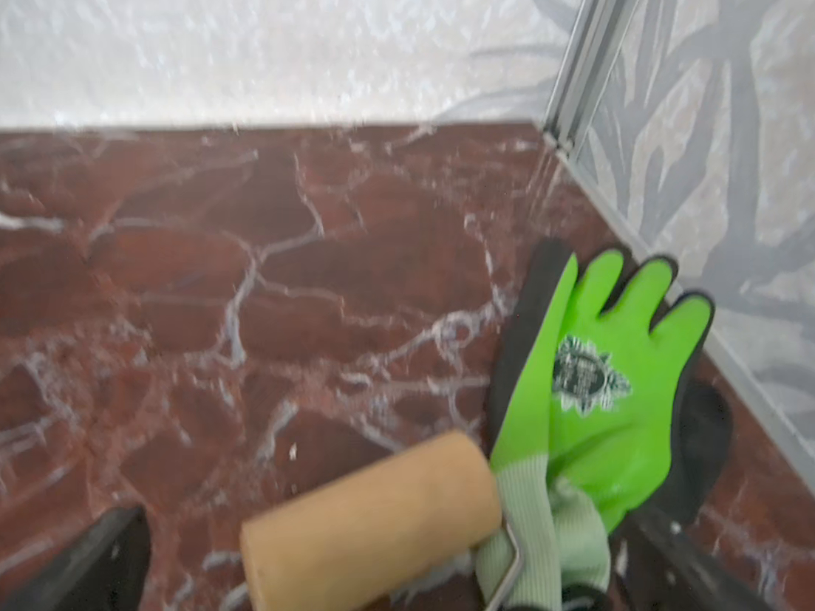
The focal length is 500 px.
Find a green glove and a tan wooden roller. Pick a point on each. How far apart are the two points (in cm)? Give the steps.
Green glove: pixel (601, 380), depth ≈ 25.6 cm
Tan wooden roller: pixel (370, 533), depth ≈ 17.8 cm
Difference across the image ≈ 12.1 cm
Depth difference = 25.6 - 17.8 = 7.8 cm
Straight-line distance = sqrt(difference across the image^2 + depth difference^2) = sqrt(12.1^2 + 7.8^2) = 14.4 cm
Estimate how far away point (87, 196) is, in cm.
34.6
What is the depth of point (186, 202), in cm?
35.0
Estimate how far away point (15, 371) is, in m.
0.250
